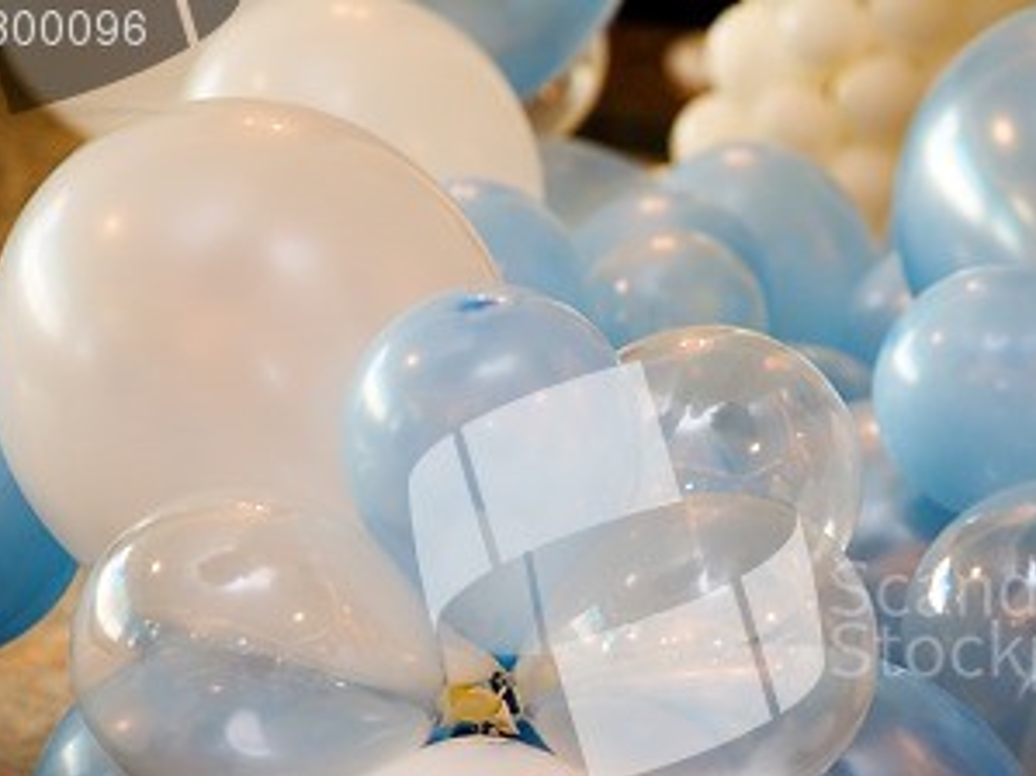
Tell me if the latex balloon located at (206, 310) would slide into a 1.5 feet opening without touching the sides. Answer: yes
